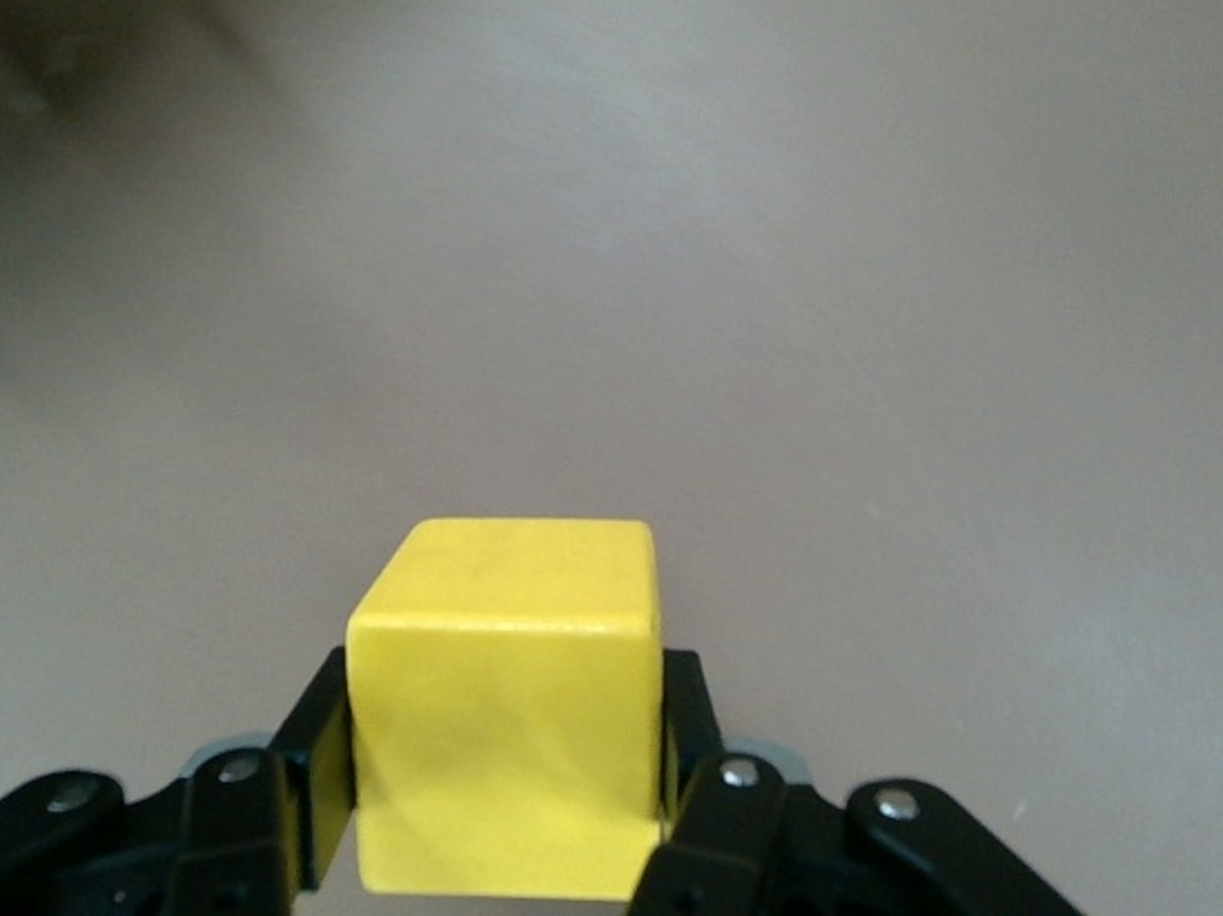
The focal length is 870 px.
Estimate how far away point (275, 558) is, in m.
0.354
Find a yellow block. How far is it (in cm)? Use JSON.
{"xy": [504, 738], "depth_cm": 13.3}
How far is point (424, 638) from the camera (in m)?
0.131
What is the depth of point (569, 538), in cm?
16.9
